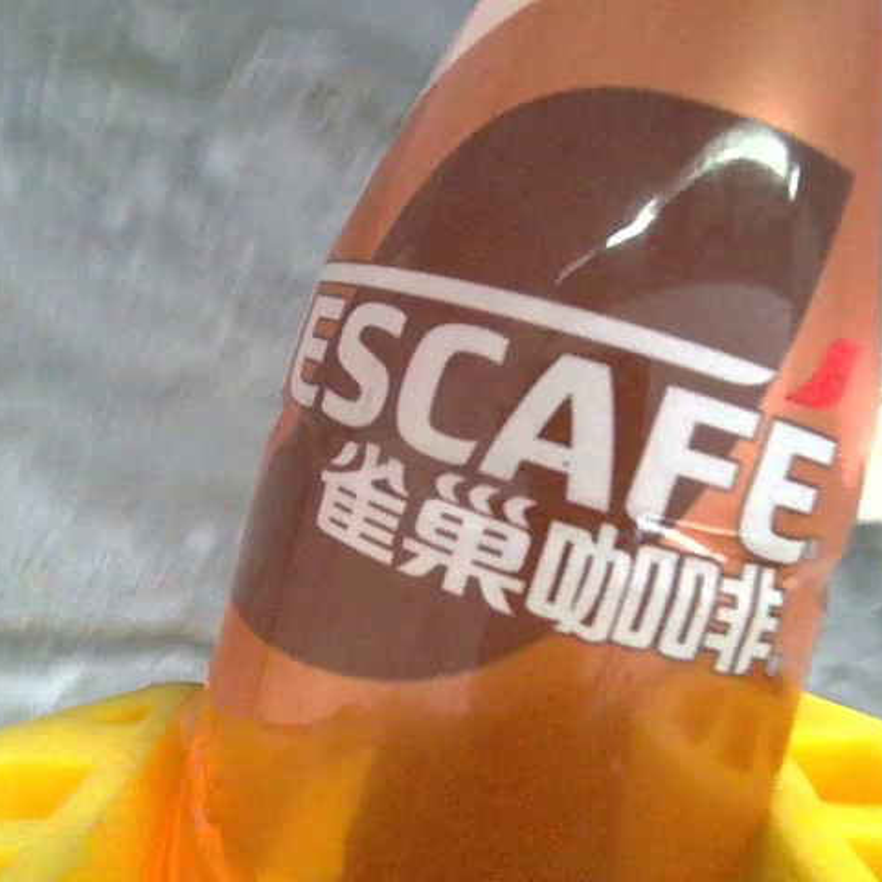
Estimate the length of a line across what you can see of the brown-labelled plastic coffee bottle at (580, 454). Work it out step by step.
Actual size ≈ 5.7 cm
Opposite edges: (289, 370), (849, 532)
Apparent size = √((849 - 289)² + (532 - 370)²) = 583 px
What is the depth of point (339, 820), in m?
0.062
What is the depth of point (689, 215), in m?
0.063
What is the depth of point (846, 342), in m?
0.064
